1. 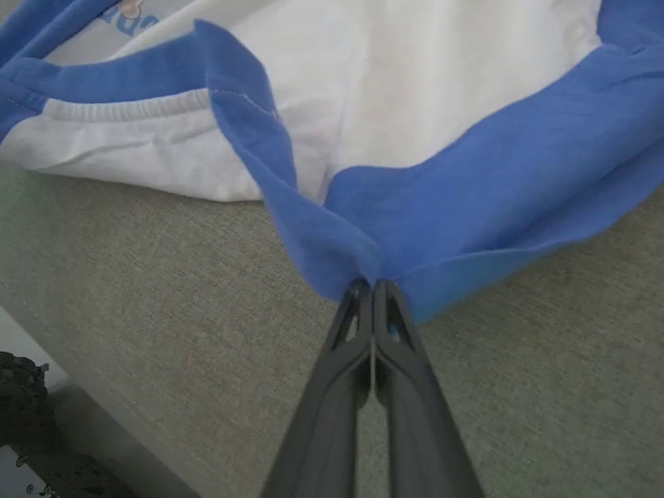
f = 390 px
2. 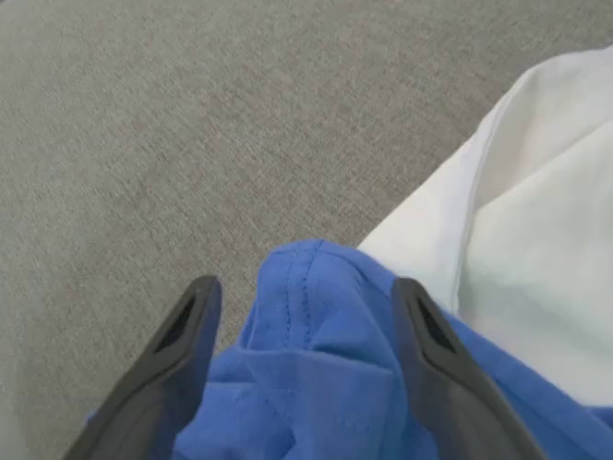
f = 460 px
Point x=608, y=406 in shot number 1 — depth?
12.2 centimetres
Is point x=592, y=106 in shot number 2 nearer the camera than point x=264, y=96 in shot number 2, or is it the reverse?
Point x=592, y=106 in shot number 2
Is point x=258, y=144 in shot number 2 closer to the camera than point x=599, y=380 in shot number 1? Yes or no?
No
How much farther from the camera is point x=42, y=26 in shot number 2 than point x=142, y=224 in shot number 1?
11.1 centimetres
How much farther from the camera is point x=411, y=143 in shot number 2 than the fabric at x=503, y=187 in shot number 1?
3.6 centimetres
